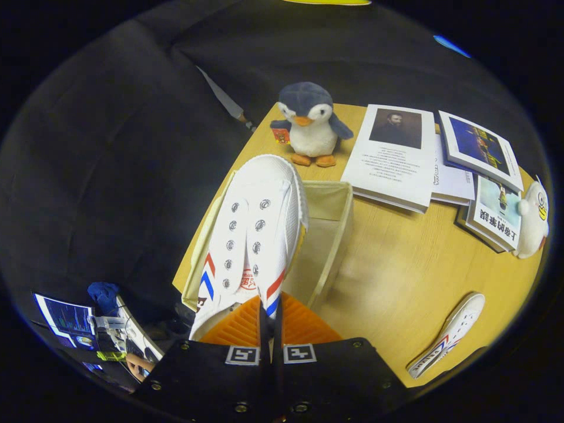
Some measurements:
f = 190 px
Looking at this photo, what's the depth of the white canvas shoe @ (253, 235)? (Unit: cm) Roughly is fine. Its depth is about 14 cm.
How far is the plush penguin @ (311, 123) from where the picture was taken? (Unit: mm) 317 mm, roughly.
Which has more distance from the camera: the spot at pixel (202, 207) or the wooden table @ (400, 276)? Farther: the spot at pixel (202, 207)
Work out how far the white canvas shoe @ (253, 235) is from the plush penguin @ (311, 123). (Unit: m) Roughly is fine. 0.28 m or so.
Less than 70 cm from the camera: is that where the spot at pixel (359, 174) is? yep
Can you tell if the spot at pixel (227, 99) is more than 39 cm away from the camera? yep
